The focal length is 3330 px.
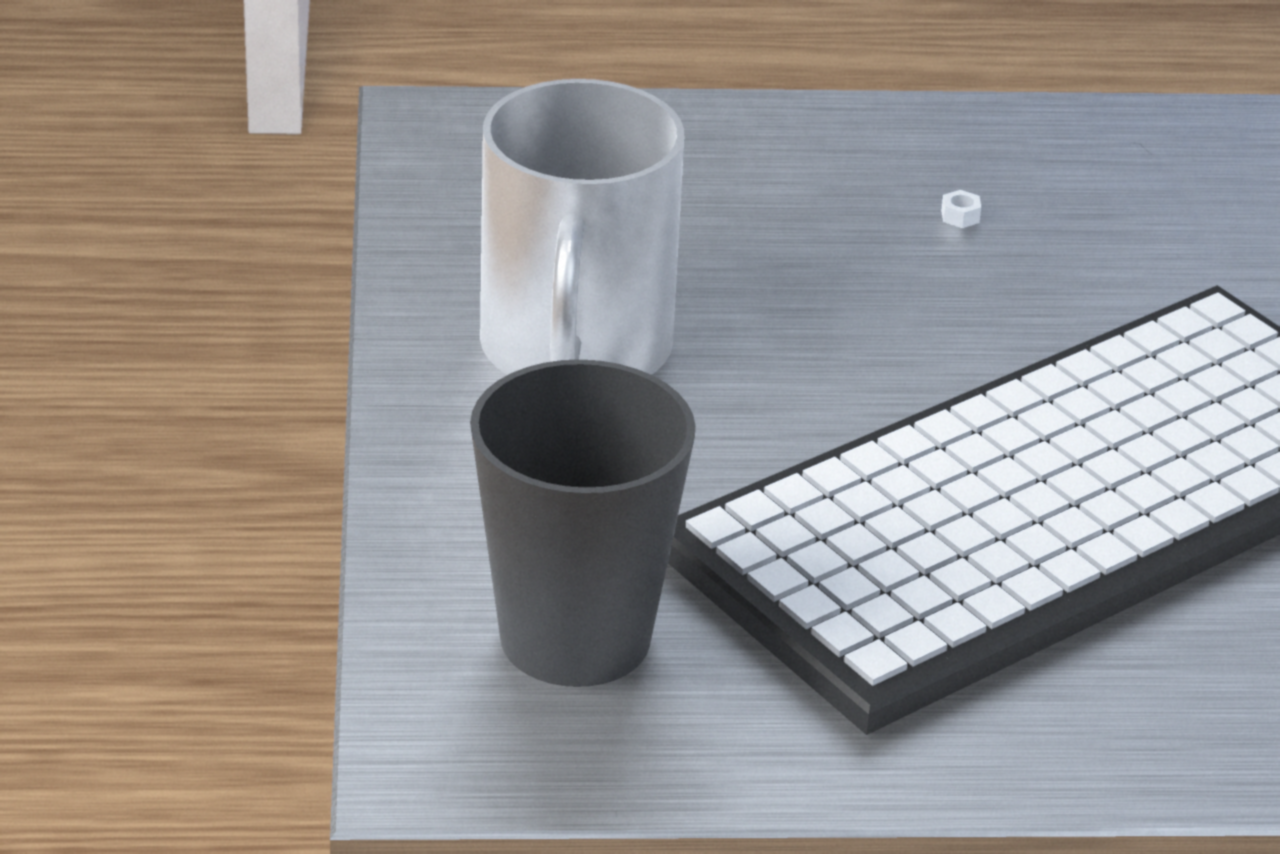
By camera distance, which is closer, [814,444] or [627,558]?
[627,558]

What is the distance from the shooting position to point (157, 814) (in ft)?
6.812

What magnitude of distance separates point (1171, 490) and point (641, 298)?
224 millimetres

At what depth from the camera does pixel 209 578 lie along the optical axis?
89.21 inches

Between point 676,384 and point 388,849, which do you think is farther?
point 676,384

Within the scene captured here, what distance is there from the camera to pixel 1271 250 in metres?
1.462

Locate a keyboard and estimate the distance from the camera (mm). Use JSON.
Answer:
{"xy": [1005, 512], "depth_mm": 1274}

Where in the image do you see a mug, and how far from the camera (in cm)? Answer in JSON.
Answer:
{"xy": [580, 235], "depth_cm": 129.3}

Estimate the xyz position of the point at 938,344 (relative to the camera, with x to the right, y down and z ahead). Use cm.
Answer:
(12.5, -3.5, 139.4)

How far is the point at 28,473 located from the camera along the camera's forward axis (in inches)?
92.62

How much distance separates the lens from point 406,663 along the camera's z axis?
121.5 cm

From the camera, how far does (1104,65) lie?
288.0 centimetres

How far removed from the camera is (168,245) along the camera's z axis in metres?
2.595

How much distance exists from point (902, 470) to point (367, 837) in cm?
27.6

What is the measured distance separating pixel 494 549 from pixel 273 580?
110.2 centimetres

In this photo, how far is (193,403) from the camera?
7.966ft

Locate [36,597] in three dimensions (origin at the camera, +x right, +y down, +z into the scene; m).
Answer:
(-0.407, 0.115, 2.242)

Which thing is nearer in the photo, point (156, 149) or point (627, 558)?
point (627, 558)

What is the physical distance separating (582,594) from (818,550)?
0.116 m
